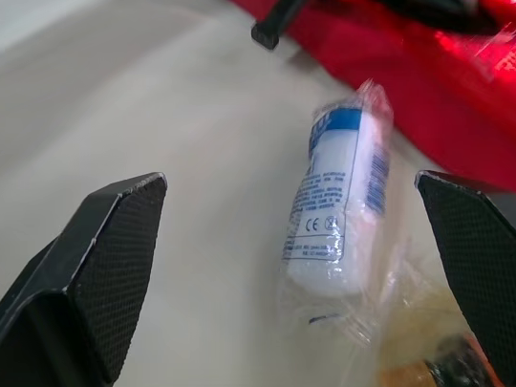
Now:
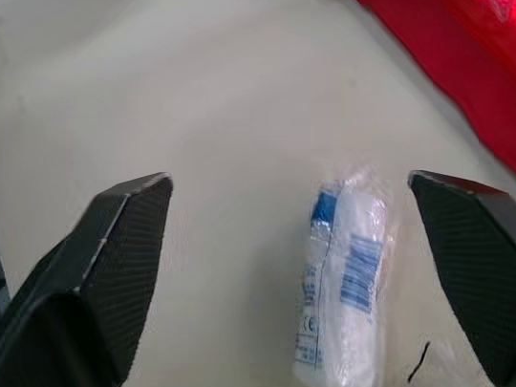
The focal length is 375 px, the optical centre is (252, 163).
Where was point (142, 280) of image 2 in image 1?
on the gripper
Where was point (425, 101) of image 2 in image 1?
hidden
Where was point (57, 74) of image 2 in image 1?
[9, 195]
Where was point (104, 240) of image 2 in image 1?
on the gripper
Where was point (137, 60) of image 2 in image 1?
[97, 169]
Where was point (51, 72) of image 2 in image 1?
[2, 193]
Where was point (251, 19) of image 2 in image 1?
[218, 108]
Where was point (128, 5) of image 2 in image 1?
[84, 106]
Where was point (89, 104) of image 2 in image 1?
[46, 228]
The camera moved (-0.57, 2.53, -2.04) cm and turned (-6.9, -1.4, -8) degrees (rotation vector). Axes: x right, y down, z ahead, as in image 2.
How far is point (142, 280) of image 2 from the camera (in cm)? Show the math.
Match in image 1: it moves with the camera, so can't triangulate
Depth: about 7.7 cm
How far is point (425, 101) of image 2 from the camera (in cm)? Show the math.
Match in image 1: hidden, so can't triangulate
Depth: about 15.8 cm
